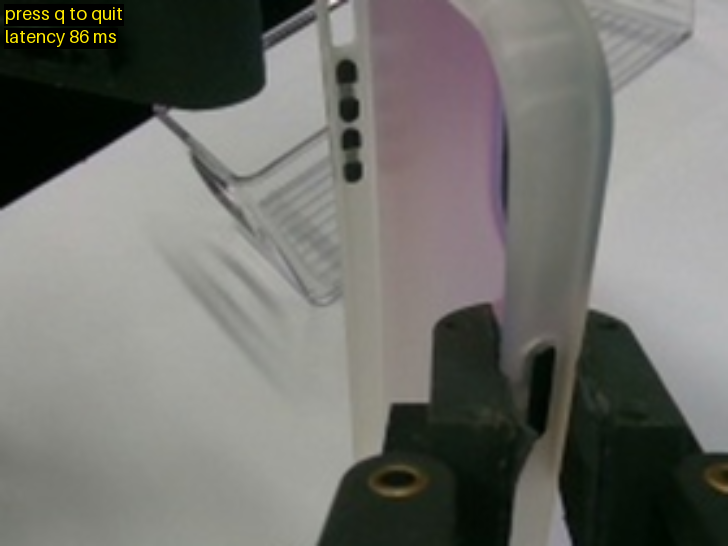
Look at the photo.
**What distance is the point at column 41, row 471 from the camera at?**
31.3 centimetres.

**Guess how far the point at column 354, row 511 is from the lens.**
6.5 centimetres.

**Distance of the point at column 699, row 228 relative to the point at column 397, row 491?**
25.3 centimetres.

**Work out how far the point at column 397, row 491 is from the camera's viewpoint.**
6.8 centimetres.

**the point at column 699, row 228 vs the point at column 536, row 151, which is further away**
The point at column 699, row 228.

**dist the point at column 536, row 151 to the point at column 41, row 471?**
30.1 centimetres.

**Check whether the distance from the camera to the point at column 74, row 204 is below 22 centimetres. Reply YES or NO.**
NO.

